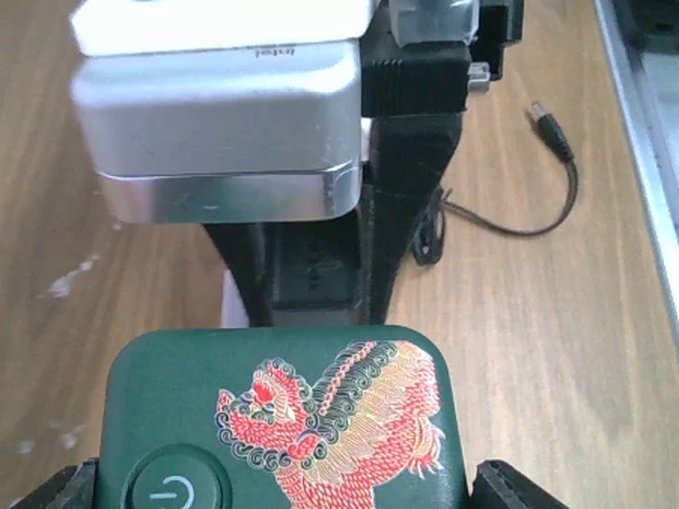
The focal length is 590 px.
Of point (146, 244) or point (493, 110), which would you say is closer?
point (146, 244)

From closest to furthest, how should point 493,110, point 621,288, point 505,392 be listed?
1. point 505,392
2. point 621,288
3. point 493,110

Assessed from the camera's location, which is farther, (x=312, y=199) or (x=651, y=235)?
(x=651, y=235)

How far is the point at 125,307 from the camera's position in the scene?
0.236m

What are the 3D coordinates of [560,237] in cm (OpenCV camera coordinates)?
(10.0, -0.7, 28.0)

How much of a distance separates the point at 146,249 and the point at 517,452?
0.171 meters

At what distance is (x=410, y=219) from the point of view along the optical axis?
0.493 feet

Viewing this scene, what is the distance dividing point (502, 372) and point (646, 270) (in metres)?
0.089

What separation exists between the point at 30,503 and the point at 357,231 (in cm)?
10.7

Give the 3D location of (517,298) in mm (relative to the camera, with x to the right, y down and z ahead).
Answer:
(76, 19, 260)

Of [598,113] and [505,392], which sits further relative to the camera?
[598,113]

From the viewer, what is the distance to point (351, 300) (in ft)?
0.522

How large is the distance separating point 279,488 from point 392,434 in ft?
0.061

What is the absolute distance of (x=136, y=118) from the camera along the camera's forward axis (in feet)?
0.269

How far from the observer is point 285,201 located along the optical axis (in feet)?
0.305

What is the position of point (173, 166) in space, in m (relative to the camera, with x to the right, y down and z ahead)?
(-0.025, -0.013, 0.088)

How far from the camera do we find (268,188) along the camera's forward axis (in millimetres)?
91

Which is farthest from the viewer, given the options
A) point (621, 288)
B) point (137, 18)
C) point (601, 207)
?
point (601, 207)

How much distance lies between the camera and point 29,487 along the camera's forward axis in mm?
195

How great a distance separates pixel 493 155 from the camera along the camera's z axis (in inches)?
11.85

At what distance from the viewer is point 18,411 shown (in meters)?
0.209

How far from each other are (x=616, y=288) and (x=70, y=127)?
265 mm

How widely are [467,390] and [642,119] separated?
187mm
